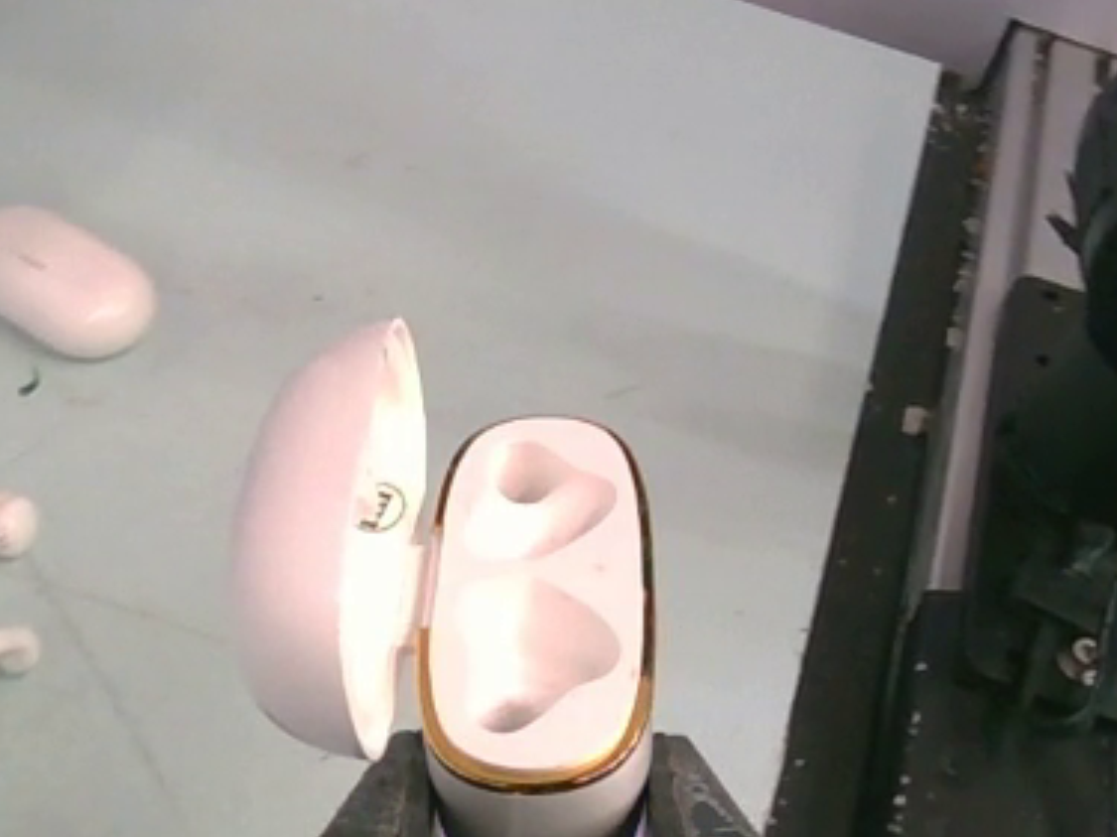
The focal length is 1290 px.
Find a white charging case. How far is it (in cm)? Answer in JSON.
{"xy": [498, 588], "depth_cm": 12.7}
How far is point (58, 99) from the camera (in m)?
0.48
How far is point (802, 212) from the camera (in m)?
0.51
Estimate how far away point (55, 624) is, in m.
0.35
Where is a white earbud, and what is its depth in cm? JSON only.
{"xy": [1, 650], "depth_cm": 32.1}
